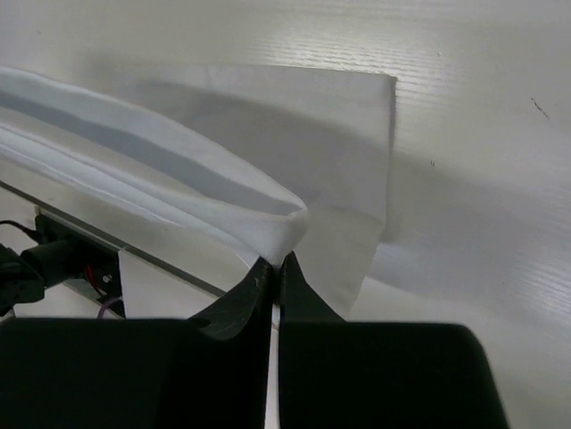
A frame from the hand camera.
Where along the depth axis is pixel (168, 290), counting from the camera? Report lengths in cm. No need to be exact. Answer in JSON.
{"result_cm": 44}
Where along the depth axis is pixel (475, 96), counting from the camera? Report lengths in cm. No need to be exact. Answer in JSON.
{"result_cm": 23}
Where along the depth axis is pixel (292, 189), counting from the camera? Report lengths in cm. No need to be exact. Answer in JSON.
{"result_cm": 32}
Where along the depth axis is pixel (357, 269), counting from the camera? Report lengths in cm. No need to be exact. Answer in JSON.
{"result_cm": 30}
Where along the depth axis is pixel (467, 92), counting from the camera? Report lengths in cm. No need to be exact. Answer in JSON.
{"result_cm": 23}
Where along the depth axis is pixel (433, 281), counting from the camera? Report lengths in cm. No need to be exact. Answer in JSON.
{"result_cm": 28}
Pixel (168, 290) from pixel (292, 189), distance? Report lengths in cm. No need to be exact. Answer in JSON.
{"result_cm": 23}
